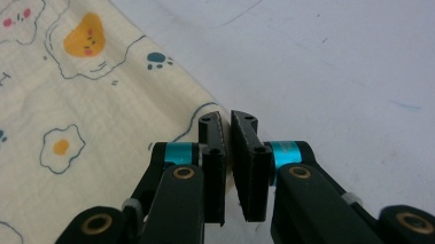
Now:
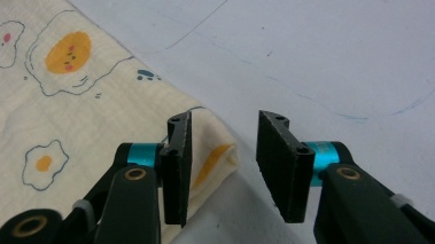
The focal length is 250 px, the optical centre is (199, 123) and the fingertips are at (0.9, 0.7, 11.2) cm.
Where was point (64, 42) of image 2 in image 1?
[84, 26]
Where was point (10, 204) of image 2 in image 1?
[27, 184]
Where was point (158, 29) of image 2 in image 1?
[212, 6]
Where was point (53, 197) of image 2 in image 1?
[69, 182]
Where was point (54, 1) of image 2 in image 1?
out of view
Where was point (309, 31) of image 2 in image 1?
[364, 22]
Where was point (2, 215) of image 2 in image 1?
[18, 194]
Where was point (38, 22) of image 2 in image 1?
[59, 1]
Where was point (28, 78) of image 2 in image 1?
[47, 58]
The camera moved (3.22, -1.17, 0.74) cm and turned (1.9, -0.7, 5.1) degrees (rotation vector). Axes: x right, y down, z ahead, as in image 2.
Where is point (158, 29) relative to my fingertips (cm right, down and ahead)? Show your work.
Match in image 1: (212, 6)
Lens distortion: small
With the camera's turn undone = (212, 6) rotated by (-1.9, 0.7, -5.1) degrees = (205, 15)
Disparity in x = 205 − 158 = 47 px
Pixels from centre = 205 − 199 = 6 px
Depth = (focal length × move right − pixels from centre × move ahead) ÷ disparity = (250 × 3.22 − 6 × 0.74) ÷ 47 = (805 − 4.44) ÷ 47 = 800.56 ÷ 47 = 17.0 cm
Right of the camera = (x − centre x) × depth ÷ focal length = (158 − 199) × 17.0 ÷ 250 = -2.8 cm
Down from the camera = (y − centre y) × depth ÷ focal length = (29 − 123) × 17.0 ÷ 250 = -6.4 cm
From the fingertips = (right, down, depth) − fingertips = (-2.8, -6.4, 17.0) − (0.9, 0.7, 11.2) = (-3.7, -7.1, 5.8) cm
If I closed now, would that point be between the fingertips? no
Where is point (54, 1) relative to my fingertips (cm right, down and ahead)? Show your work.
Match in image 1: out of view, so can't triangulate
Estimated depth ≈ 22.2 cm
Right of the camera = (x − centre x) × depth ÷ focal length = (54 − 199) × 22.2 ÷ 250 = -12.9 cm
Down from the camera = (y − centre y) × depth ÷ focal length = (1 − 123) × 22.2 ÷ 250 = -10.8 cm
From the fingertips = (right, down, depth) − fingertips = (-12.9, -10.8, 22.2) − (0.9, 0.7, 11.2) = (-13.8, -11.5, 11.0) cm
If I closed now, would that point be between the fingertips? no
